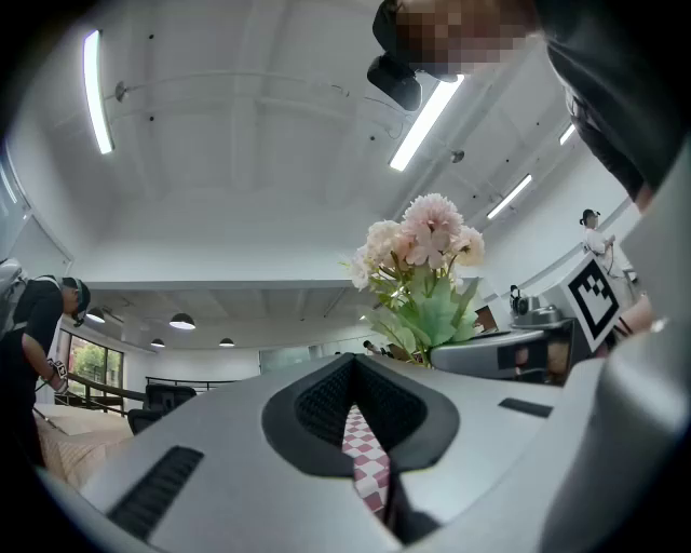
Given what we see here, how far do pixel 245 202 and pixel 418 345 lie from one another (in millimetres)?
2775

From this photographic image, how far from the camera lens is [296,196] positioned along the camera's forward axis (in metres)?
2.49

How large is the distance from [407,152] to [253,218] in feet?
6.85

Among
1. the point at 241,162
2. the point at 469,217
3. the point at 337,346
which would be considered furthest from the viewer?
the point at 337,346

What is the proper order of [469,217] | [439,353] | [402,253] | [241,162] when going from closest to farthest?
[439,353] < [402,253] < [241,162] < [469,217]

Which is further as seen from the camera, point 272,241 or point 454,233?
point 272,241

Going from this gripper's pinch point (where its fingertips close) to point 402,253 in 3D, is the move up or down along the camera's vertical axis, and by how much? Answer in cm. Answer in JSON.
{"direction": "up", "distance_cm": 7.7}

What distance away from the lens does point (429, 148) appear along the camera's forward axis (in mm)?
2019

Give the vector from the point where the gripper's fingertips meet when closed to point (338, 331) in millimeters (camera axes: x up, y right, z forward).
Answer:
(-1988, -325, 5710)

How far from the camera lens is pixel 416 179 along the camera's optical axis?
8.405ft

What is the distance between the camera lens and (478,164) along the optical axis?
209.6cm

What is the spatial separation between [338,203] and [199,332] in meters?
5.80

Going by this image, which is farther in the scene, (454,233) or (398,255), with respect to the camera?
(398,255)

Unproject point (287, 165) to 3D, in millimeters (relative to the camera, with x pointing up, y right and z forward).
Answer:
(1614, -868, 2038)

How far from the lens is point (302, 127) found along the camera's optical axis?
1.64 meters

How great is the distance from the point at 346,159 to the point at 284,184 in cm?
102.5

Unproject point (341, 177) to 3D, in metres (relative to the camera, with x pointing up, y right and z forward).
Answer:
(1.569, -0.085, 2.363)

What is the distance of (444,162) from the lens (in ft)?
6.88

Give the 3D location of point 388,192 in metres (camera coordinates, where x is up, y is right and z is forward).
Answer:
(1.525, 0.751, 2.743)

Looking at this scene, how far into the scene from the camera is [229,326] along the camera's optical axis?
4.62 meters

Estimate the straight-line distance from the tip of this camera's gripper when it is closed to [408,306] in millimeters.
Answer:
77

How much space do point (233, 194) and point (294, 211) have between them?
1008 mm

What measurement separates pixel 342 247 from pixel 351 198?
3.453 feet

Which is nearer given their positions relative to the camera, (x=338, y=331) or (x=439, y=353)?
(x=439, y=353)

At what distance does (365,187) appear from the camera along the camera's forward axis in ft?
8.48

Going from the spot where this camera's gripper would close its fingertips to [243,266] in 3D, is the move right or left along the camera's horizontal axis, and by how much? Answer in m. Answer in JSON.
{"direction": "left", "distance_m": 1.161}

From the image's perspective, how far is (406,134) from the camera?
4.126ft
